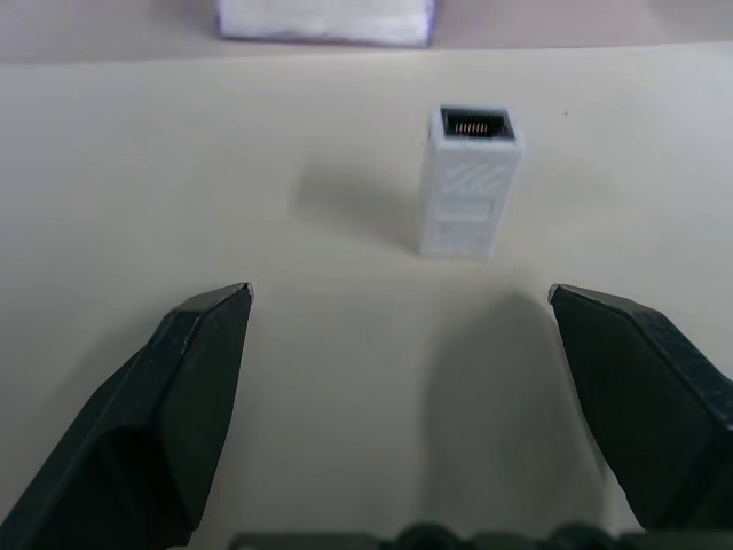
In camera coordinates, point column 467, row 262 has a depth of 11cm.
In camera coordinates, point column 375, row 494 has a depth of 8cm.
In camera coordinates, point column 478, row 203 has a depth of 10cm.
In camera coordinates, point column 146, row 356 has a depth of 7cm.
In camera coordinates, point column 369, row 17 has a depth of 18cm.
In camera coordinates, point column 335, row 336 has a depth of 10cm.
The distance from point column 467, row 262 to point column 335, row 336 is 4cm.
